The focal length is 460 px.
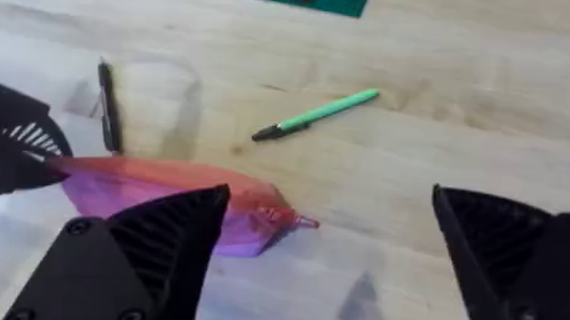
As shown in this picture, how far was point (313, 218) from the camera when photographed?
18.02 inches

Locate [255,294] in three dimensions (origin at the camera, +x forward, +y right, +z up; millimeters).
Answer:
(444, -28, -129)

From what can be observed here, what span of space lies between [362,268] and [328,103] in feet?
0.599

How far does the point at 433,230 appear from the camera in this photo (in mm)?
422

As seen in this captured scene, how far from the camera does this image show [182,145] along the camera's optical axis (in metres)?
0.530

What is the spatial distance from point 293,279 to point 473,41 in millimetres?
319

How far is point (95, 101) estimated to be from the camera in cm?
58.6

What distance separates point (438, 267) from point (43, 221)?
429mm

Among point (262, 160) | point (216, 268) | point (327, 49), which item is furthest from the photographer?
point (327, 49)

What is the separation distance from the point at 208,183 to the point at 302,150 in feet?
0.386

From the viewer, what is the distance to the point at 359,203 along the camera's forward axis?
451mm

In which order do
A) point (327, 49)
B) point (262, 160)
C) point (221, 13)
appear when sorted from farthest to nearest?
point (221, 13) > point (327, 49) > point (262, 160)

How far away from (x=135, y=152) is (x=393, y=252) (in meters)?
0.313

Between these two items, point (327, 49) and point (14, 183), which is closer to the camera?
point (14, 183)

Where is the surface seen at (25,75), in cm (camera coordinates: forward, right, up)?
(63.2, -33.9, 11.2)

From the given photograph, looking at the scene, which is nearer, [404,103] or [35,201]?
[404,103]

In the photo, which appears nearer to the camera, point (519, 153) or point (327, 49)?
point (519, 153)

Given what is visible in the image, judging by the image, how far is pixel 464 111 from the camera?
1.503 feet

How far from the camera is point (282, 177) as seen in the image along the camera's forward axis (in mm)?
483

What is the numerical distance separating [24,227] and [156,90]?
212mm

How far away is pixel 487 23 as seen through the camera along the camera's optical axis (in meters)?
0.490

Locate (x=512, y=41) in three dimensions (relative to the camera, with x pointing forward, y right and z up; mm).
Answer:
(474, 246, 129)

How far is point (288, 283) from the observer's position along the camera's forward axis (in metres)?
0.440
